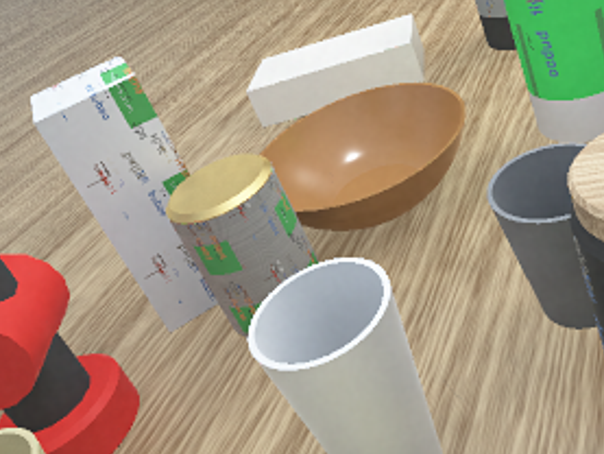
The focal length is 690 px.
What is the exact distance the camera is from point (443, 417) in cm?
38.8

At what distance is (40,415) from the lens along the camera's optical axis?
46.3 centimetres

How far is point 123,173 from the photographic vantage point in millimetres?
496

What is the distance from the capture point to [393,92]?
625 mm

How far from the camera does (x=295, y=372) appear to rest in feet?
0.967

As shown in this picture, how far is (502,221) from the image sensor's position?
363 millimetres

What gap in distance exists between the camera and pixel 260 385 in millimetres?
471

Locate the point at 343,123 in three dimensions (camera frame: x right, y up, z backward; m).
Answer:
(0.039, 0.097, -0.645)

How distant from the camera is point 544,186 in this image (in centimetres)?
40.2

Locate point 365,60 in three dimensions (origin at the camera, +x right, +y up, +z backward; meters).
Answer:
(0.068, 0.181, -0.739)

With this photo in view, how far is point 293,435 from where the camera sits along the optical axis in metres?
0.426

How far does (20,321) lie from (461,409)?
249mm

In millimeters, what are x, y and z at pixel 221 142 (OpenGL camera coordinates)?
(-91, 98, -821)
